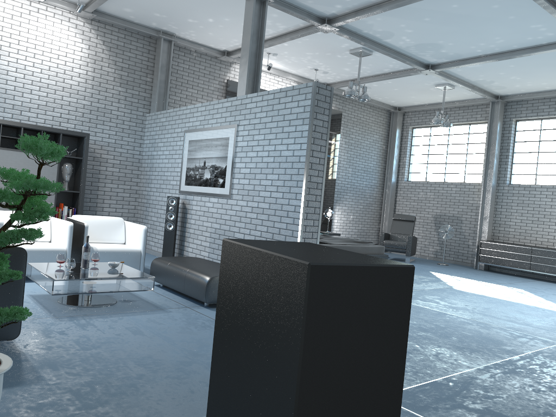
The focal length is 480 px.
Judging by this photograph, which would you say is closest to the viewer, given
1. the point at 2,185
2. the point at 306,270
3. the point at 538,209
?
the point at 306,270

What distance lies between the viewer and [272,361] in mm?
569

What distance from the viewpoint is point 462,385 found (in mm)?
3221

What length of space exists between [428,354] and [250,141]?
3.57 m

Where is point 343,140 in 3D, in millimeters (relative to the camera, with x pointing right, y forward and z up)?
(1666, 12258, 1735)

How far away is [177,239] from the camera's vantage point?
25.1 ft

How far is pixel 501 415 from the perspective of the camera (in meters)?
2.79

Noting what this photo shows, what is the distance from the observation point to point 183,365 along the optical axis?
10.2 ft

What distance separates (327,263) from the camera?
1.74 ft

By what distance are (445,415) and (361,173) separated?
10.4m

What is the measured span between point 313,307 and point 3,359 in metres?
2.21

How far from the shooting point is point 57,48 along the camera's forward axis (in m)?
7.86

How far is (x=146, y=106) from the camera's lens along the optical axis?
8.89m

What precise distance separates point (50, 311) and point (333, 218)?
8.83 m

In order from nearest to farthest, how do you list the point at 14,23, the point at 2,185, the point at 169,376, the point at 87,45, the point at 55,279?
the point at 169,376, the point at 55,279, the point at 2,185, the point at 14,23, the point at 87,45

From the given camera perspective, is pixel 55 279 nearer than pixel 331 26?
Yes

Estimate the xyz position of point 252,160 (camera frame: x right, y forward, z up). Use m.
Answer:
(-0.33, 6.25, 0.62)

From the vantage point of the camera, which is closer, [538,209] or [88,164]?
[88,164]

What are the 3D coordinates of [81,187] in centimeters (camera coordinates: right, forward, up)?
(-313, 768, 34)

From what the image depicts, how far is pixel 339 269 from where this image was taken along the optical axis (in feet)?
1.76

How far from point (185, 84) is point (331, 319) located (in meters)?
9.36

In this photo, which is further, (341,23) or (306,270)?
(341,23)

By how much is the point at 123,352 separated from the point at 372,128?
10803 mm
